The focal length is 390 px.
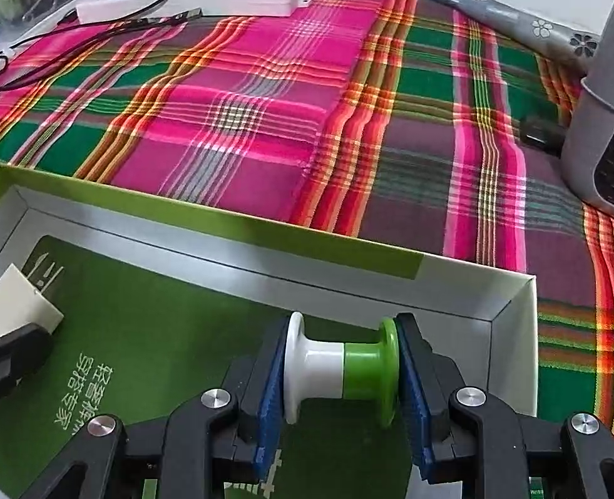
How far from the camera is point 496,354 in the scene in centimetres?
12.1

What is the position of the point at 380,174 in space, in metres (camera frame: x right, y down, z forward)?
(0.035, -0.035, 0.177)

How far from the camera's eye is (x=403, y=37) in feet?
0.865

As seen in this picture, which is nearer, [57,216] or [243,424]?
[243,424]

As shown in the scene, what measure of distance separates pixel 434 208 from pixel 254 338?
0.098 meters

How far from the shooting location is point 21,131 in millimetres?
217

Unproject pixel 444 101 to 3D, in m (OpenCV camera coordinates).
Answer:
(0.083, -0.091, 0.214)

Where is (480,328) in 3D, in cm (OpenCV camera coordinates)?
(6.4, 3.0, 13.2)

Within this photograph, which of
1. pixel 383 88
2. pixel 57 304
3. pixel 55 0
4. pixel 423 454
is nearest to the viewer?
pixel 423 454

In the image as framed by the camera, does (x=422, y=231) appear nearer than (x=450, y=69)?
Yes

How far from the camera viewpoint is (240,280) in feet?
0.480

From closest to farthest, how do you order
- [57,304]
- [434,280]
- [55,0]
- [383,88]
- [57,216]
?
[434,280]
[57,304]
[57,216]
[383,88]
[55,0]

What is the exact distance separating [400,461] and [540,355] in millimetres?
69

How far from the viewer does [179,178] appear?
0.597 ft

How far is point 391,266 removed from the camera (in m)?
0.120

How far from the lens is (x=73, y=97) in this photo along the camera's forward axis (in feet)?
0.769

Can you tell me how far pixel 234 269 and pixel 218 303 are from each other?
15 millimetres

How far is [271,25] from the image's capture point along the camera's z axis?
0.276 meters

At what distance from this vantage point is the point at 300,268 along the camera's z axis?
0.135 meters

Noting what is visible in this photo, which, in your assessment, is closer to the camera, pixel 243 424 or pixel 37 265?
pixel 243 424

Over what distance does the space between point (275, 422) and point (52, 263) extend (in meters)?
0.136

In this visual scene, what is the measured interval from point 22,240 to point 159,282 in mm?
93

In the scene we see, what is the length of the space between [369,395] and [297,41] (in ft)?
0.828
